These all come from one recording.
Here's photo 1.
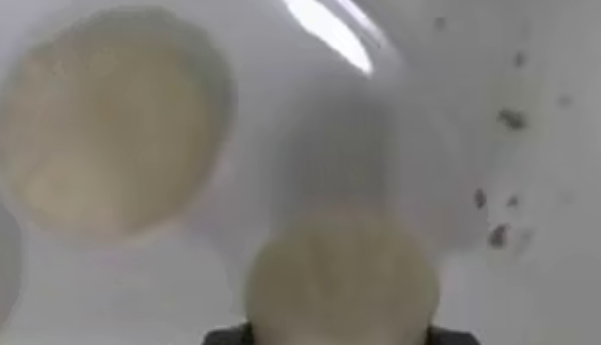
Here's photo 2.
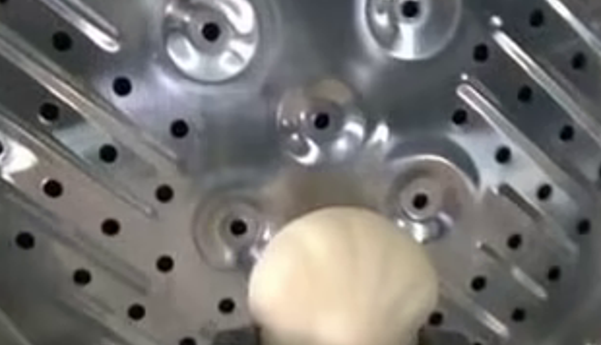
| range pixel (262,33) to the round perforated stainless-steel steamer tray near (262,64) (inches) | 0.4 |
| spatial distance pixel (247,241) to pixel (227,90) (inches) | 2.2 |
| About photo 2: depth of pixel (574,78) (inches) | 9.6 |
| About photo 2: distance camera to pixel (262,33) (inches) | 8.8 |
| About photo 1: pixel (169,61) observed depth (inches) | 10.8 |
